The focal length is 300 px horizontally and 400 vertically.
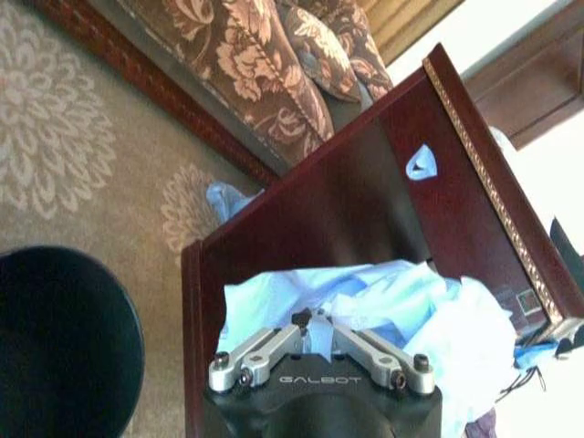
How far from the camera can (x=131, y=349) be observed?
0.463 metres

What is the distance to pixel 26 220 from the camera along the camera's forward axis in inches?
23.97

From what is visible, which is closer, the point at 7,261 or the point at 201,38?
the point at 7,261

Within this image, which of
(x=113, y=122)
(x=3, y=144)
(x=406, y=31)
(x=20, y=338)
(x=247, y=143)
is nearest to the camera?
(x=20, y=338)

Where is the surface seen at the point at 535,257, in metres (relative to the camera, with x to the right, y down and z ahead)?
(0.387, 0.044, 0.478)

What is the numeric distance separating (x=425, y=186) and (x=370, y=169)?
14.1 cm

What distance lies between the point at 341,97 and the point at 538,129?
228.9 cm

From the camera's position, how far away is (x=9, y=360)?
0.468 metres

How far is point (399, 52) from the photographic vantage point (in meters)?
3.291

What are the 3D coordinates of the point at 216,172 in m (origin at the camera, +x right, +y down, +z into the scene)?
(-0.323, -0.148, 1.205)

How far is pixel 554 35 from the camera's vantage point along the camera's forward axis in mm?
2068

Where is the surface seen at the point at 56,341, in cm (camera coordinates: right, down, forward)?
(-41.4, 15.5, 50.7)

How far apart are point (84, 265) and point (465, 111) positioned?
2.327ft

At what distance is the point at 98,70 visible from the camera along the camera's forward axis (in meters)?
0.882

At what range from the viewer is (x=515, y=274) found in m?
0.489

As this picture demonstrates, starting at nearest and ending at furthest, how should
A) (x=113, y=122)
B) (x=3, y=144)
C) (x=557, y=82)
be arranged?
(x=3, y=144) < (x=113, y=122) < (x=557, y=82)

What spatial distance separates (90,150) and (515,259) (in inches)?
38.26

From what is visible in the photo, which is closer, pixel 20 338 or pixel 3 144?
pixel 20 338

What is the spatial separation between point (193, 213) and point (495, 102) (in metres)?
2.494

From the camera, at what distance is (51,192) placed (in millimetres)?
665

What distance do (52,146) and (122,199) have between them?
6.84 inches

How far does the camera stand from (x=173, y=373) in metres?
0.759
